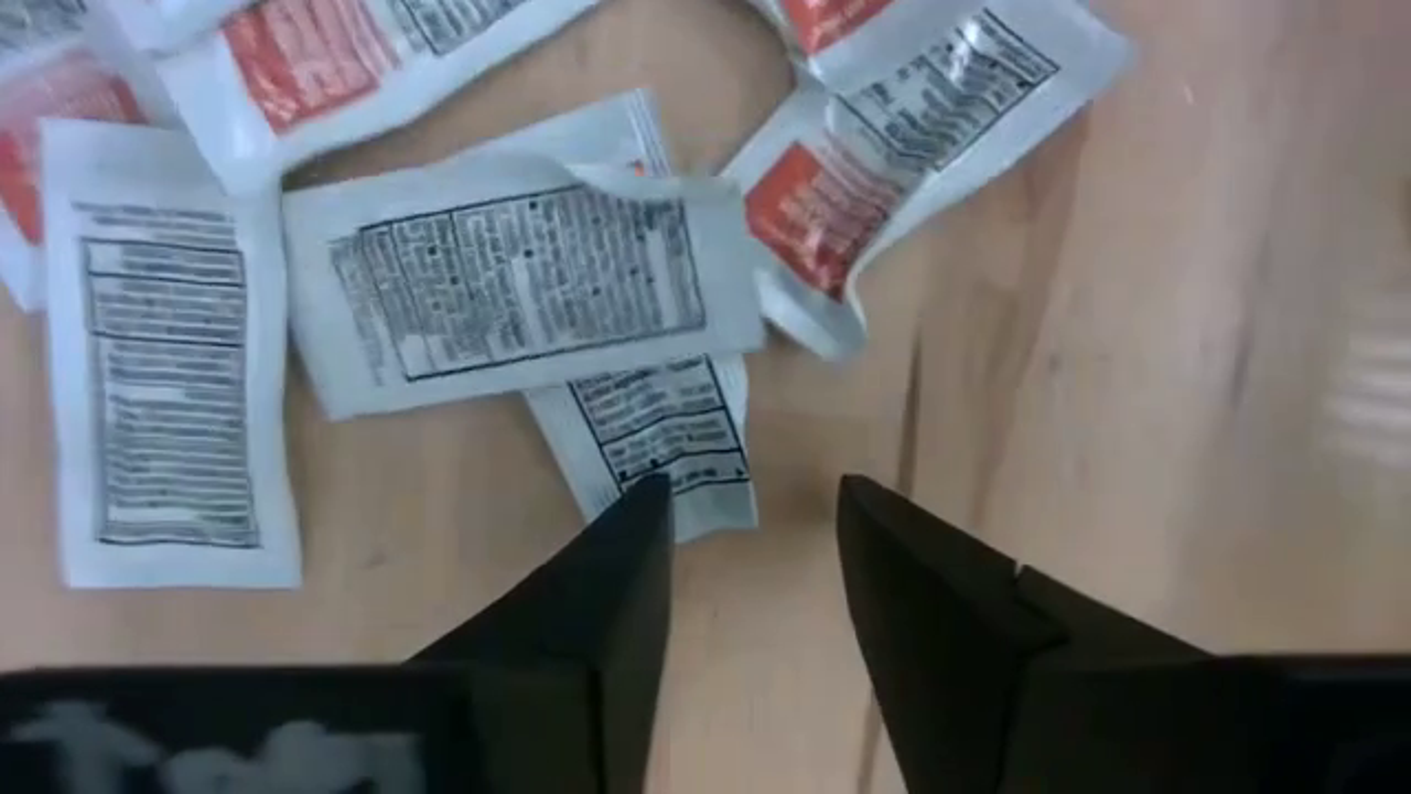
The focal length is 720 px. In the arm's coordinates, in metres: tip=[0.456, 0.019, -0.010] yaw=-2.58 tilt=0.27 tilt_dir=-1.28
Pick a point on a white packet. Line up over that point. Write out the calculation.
White packet: pixel (651, 431)
Spot straight below the gripper: (770, 517)
Offset right in the picture ≈ -0.018 m
Offset up in the picture ≈ 0.014 m
Picture right, in the arm's axes = (cos(yaw), sin(yaw)) = (cos(-2.58), sin(-2.58)) = (-0.846, -0.533)
Picture up, in the arm's axes = (-sin(yaw), cos(yaw)) = (0.533, -0.846)
Move = offset right × picture right + offset up × picture up = -0.018 × (-0.846, -0.533) + 0.014 × (0.533, -0.846) = (0.023, -0.002) m
Goal = tip + move = (0.456, 0.019) + (0.023, -0.002) = (0.479, 0.017) m
Distance to move = √(0.023² + (-0.002)²) = 0.023 m
Lined up before moving (within 0.02 m)? 0.023 ≥ 0.02, so no
